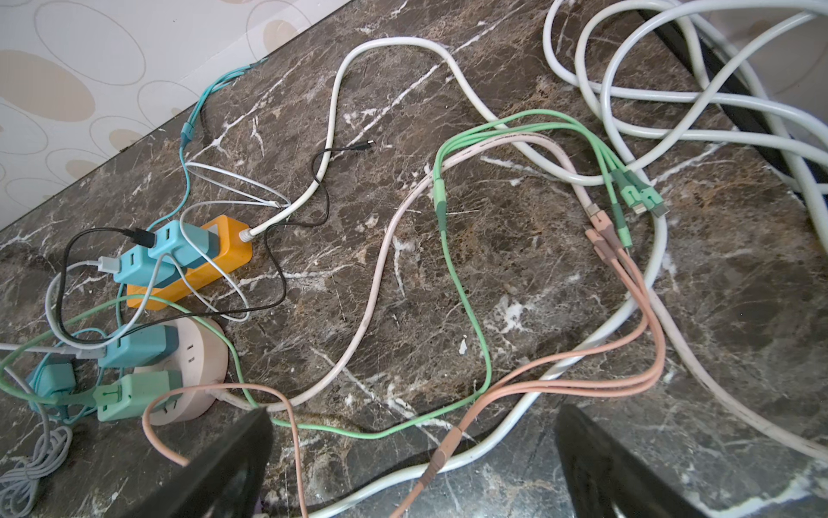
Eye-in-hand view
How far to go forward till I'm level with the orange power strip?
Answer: 228 mm
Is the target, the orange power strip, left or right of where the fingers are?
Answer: left
